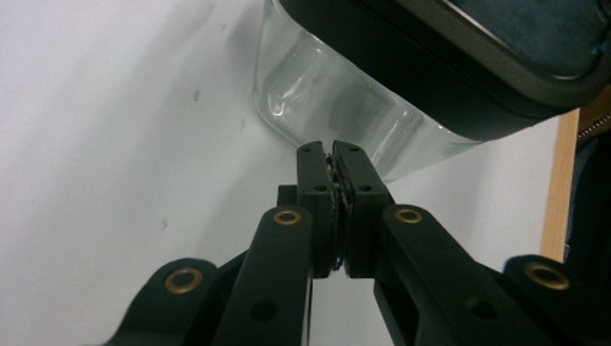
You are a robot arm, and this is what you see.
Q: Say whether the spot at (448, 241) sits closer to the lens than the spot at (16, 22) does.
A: Yes
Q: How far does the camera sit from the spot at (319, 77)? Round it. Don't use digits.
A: Fourteen centimetres
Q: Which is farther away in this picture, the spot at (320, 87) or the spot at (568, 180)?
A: The spot at (568, 180)
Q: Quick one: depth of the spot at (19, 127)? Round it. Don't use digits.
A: Eleven centimetres
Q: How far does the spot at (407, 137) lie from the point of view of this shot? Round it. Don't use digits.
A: Fifteen centimetres
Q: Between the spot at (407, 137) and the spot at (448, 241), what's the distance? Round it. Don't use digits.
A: Nine centimetres
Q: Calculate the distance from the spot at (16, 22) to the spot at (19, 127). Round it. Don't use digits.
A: Four centimetres
